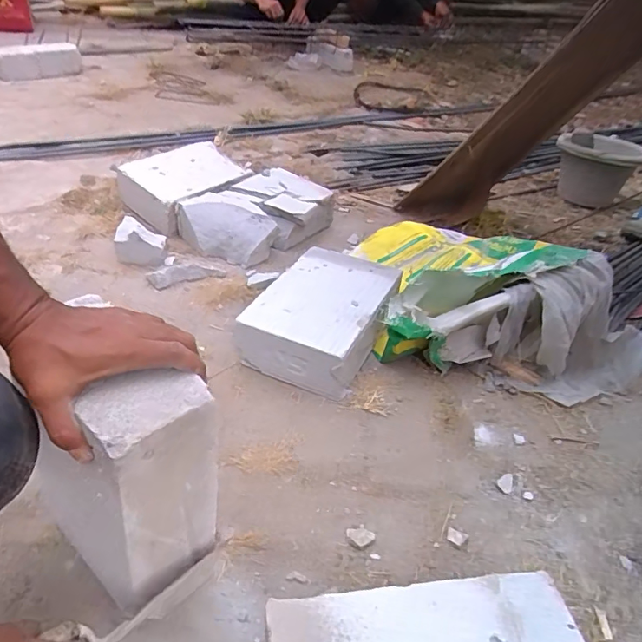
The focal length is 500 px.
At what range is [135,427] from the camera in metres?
0.381

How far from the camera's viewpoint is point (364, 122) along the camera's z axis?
2021 millimetres

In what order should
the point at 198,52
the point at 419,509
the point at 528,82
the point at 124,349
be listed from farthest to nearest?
the point at 198,52 > the point at 528,82 > the point at 419,509 > the point at 124,349

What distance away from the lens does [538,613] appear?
19.13 inches

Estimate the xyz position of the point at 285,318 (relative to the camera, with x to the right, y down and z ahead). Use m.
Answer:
(-0.060, -0.004, 0.847)

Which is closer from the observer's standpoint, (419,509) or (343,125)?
(419,509)

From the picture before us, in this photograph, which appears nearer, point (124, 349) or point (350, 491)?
point (124, 349)

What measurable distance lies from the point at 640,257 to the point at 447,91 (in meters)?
1.562

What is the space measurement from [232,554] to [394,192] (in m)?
1.189

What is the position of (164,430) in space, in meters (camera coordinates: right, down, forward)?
(-0.123, 0.086, 0.390)

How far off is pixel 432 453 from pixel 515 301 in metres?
0.286

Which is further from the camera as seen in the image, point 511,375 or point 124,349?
point 511,375

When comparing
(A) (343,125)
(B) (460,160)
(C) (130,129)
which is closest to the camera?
(B) (460,160)

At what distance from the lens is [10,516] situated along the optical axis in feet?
2.065

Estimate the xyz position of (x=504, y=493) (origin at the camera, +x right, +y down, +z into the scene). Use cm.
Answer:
(26.3, 24.6, 71.1)

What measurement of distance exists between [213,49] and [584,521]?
2.619 metres

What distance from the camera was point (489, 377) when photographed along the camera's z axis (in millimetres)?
897

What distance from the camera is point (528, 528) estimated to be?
67.1 centimetres

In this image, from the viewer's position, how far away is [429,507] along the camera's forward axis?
67.3 cm

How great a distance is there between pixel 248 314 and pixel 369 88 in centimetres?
178.7

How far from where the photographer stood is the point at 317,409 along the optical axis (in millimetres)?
806

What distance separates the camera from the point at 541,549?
0.648 meters

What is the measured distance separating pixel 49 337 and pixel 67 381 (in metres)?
0.040
